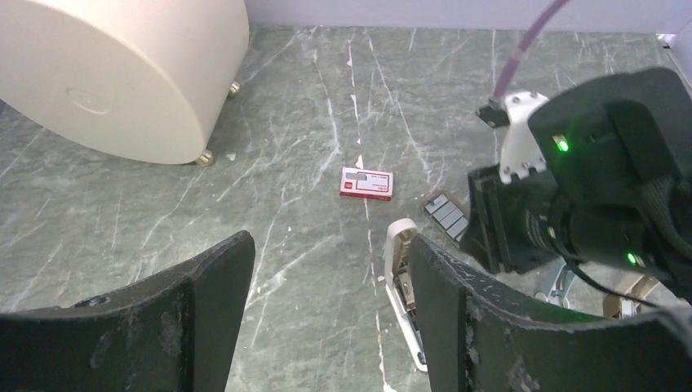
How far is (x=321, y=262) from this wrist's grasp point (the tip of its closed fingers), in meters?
0.29

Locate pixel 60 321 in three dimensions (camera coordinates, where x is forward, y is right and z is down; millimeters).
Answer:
(48, -39, 17)

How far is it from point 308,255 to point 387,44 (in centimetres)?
39.8

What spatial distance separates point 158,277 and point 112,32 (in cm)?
25.6

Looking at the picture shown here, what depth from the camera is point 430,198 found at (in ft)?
1.56

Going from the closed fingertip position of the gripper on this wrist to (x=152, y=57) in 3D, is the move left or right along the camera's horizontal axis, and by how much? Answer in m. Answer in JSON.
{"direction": "left", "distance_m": 0.153}

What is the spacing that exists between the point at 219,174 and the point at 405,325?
305 mm

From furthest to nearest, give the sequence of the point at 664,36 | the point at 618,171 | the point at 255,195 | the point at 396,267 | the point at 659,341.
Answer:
the point at 664,36 > the point at 255,195 > the point at 396,267 > the point at 618,171 > the point at 659,341

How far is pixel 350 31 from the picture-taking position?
0.62m

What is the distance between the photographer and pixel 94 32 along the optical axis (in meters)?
0.26

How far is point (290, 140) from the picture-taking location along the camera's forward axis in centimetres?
50.7

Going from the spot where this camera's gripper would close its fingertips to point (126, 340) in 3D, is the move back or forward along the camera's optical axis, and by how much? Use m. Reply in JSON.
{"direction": "back", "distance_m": 0.088}

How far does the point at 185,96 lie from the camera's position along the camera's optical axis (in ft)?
1.06

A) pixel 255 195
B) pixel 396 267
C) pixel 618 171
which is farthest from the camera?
pixel 255 195

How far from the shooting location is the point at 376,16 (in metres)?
0.61

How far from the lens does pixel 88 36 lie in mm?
267

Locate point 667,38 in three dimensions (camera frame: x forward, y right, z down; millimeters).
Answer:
(687, 633, -313)

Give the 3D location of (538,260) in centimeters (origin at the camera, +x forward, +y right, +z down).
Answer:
(30.5, 16.9, 5.4)

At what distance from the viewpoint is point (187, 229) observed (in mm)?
436

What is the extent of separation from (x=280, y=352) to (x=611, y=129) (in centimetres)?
35.5

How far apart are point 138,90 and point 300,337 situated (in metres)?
0.30

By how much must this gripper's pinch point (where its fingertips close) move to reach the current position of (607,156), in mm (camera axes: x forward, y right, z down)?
(44, 152, -41)

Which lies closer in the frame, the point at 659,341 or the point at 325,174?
the point at 659,341

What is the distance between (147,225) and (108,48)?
0.23 metres

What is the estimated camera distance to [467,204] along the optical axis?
48.0 cm

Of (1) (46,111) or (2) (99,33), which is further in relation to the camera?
(1) (46,111)

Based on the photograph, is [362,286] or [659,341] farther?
[362,286]
